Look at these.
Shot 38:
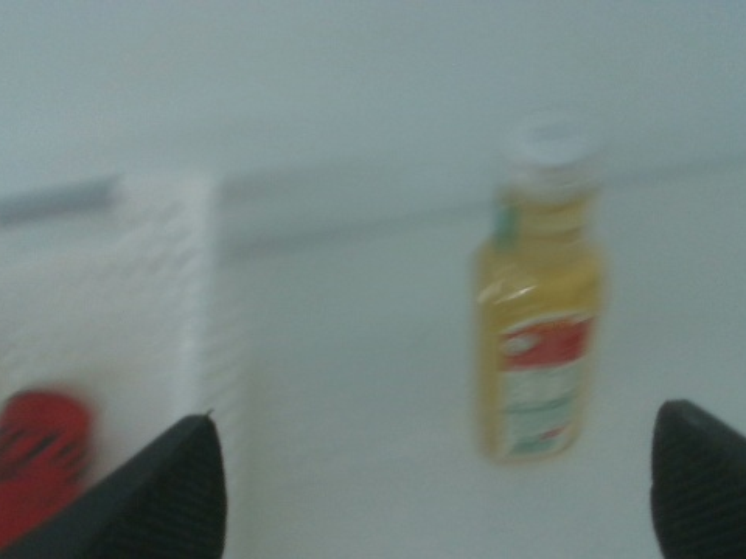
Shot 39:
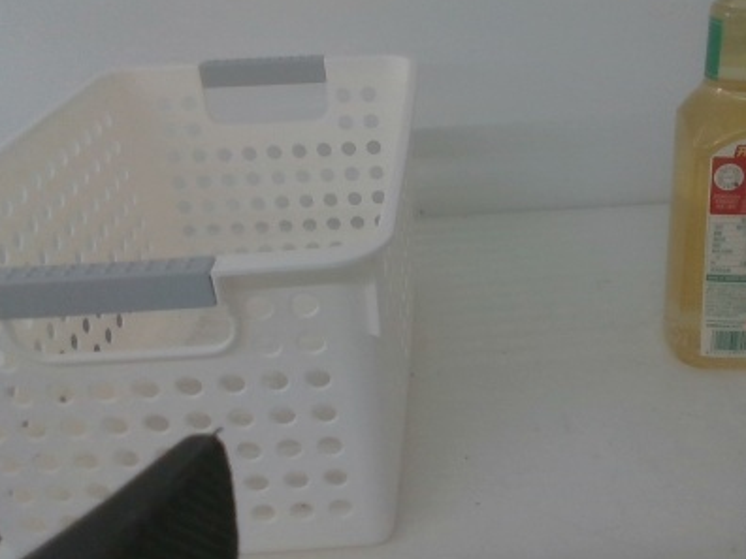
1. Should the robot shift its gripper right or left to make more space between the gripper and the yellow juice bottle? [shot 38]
Left
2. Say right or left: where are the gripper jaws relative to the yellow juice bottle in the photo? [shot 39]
Left
